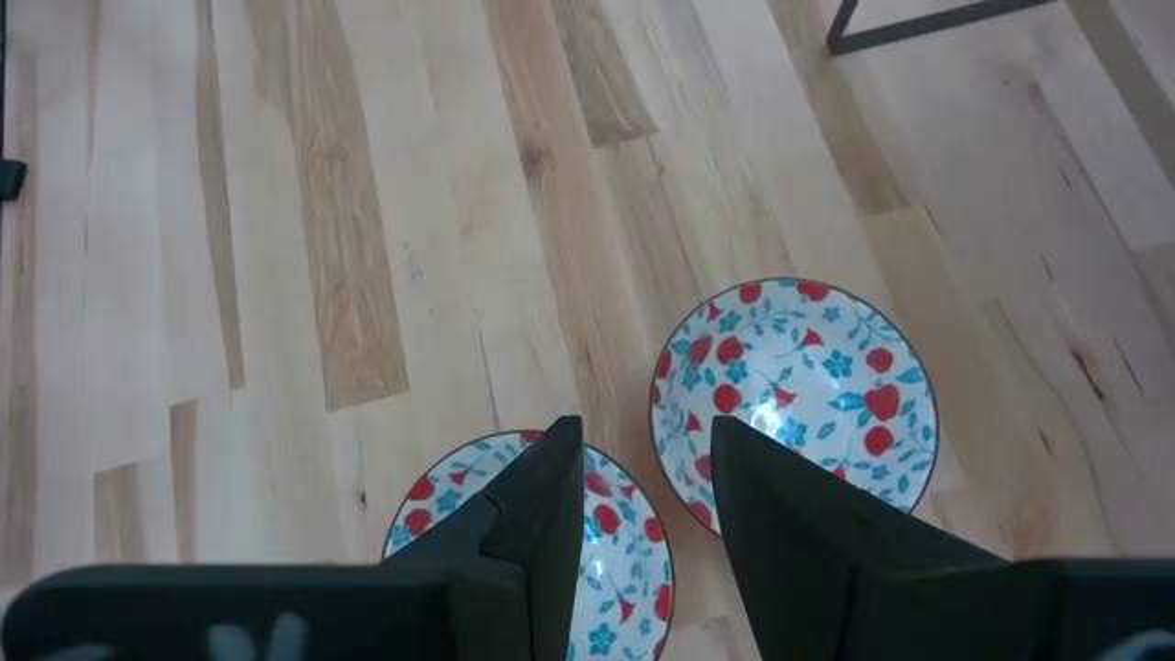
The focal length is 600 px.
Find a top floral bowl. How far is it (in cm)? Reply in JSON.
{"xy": [784, 357], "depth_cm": 29.7}
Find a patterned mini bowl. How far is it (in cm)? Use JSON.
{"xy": [621, 616], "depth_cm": 26.4}
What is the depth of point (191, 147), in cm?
37.0
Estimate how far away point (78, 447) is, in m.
0.323
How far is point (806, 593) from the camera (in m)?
0.070
